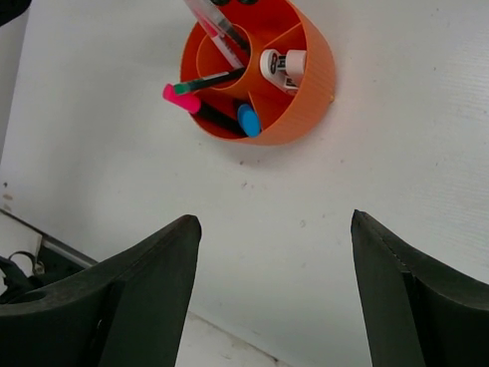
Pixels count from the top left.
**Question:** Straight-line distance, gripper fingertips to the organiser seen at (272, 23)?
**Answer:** 325 mm

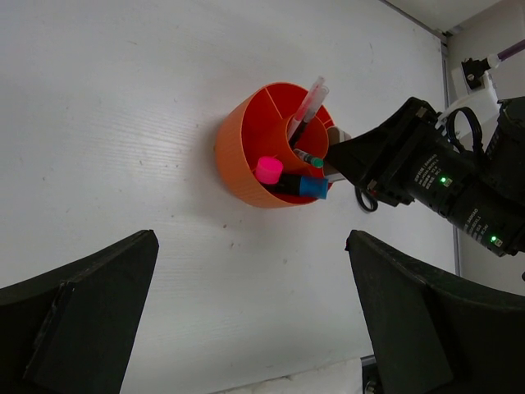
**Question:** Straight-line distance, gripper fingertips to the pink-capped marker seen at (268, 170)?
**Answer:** 171 mm

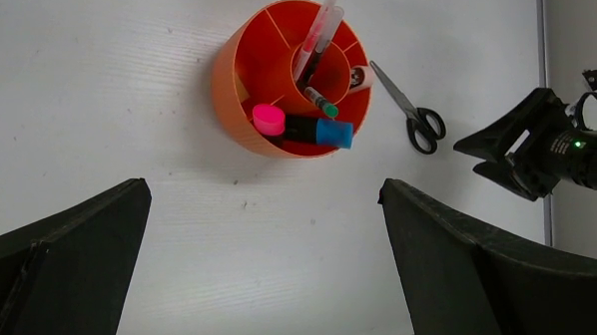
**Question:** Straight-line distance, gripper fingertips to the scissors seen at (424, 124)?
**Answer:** 449 mm

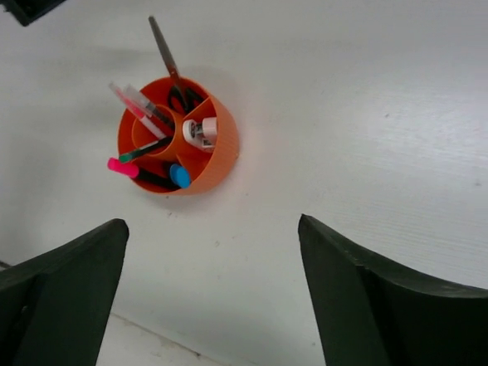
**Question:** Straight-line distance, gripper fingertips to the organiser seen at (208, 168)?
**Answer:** 244 mm

